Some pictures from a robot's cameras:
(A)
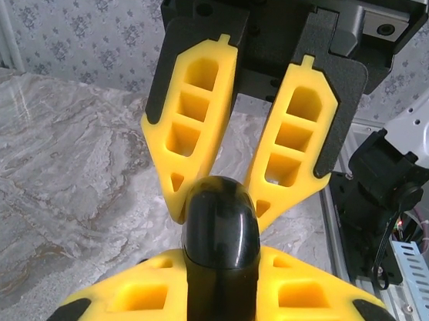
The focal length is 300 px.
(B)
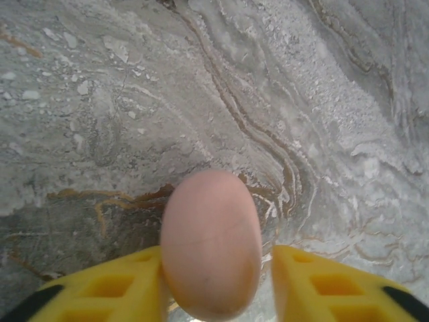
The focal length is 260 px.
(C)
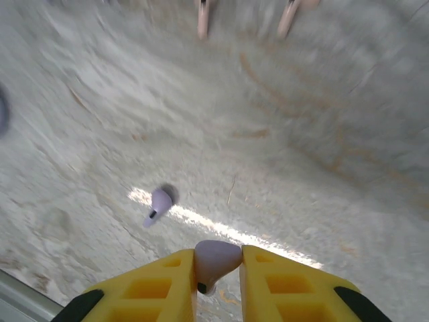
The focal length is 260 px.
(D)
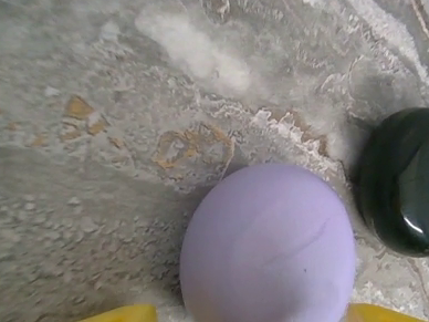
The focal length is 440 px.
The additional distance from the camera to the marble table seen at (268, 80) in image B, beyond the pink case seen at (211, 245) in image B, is 7.3 centimetres.
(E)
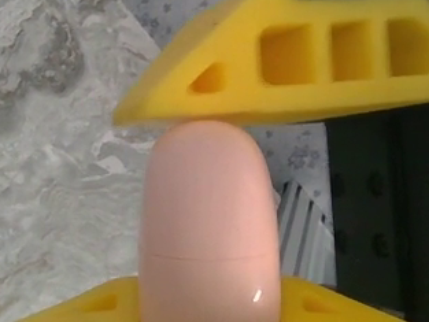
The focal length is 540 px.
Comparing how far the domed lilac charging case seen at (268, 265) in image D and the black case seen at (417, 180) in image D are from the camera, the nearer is the domed lilac charging case.
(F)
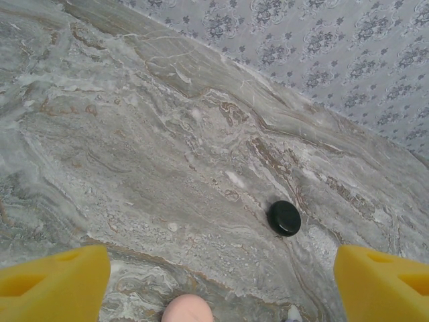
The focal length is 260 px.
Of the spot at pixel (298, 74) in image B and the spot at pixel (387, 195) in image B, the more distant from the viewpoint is the spot at pixel (387, 195) in image B.
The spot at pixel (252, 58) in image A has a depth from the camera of 13.6 centimetres.
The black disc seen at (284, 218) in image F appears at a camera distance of 34.8 centimetres.
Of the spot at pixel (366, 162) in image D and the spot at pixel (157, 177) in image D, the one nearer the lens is the spot at pixel (157, 177) in image D.
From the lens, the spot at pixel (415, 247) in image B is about 21.8 centimetres away.
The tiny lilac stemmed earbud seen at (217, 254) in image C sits 8.3 centimetres from the camera.
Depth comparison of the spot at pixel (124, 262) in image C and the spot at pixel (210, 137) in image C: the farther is the spot at pixel (124, 262) in image C.
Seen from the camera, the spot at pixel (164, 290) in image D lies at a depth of 10.5 centimetres.
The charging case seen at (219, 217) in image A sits 7.9 centimetres from the camera.
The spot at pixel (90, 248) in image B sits 8.6 centimetres from the camera.
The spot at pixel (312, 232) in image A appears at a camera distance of 44.2 centimetres.
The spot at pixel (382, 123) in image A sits 69.5 centimetres from the camera.
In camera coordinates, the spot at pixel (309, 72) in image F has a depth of 54.0 centimetres.
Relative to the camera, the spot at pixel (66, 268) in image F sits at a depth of 7.2 centimetres.
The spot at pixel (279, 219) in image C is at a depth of 16.6 centimetres.
